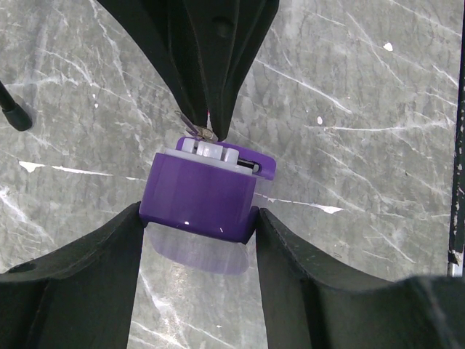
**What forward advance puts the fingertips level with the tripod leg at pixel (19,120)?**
15.4 cm

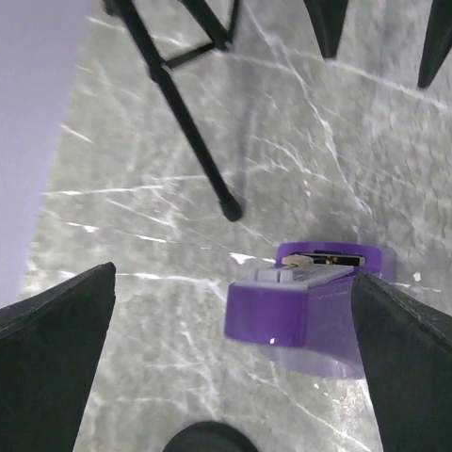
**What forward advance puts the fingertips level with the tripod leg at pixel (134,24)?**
20.0 cm

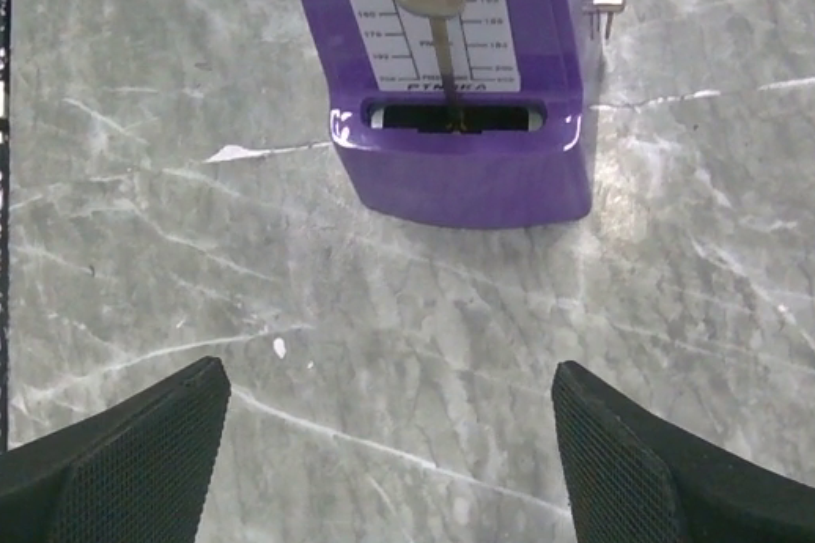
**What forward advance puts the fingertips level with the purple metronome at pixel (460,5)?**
8.6 cm

